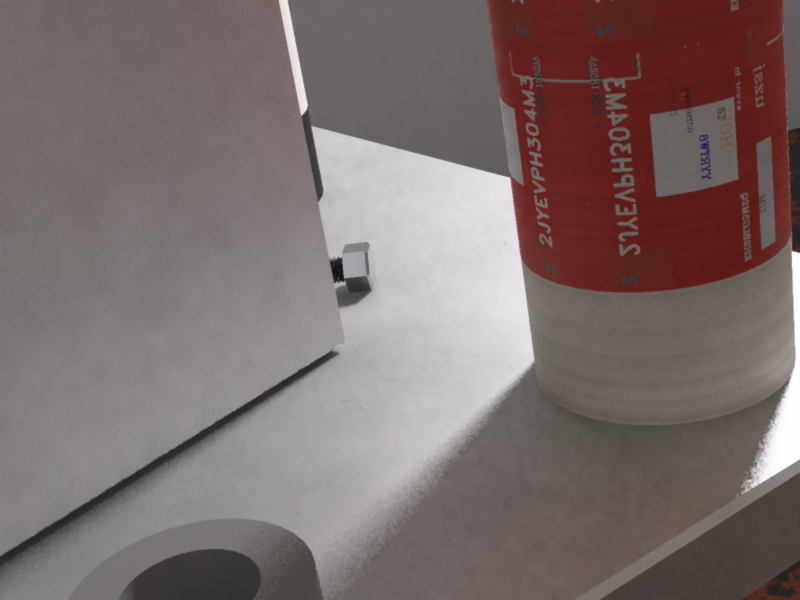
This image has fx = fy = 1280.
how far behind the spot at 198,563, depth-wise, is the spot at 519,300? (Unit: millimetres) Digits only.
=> 143
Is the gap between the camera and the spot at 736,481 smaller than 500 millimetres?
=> yes
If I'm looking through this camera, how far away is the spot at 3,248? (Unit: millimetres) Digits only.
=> 322
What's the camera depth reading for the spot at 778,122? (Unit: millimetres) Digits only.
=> 330
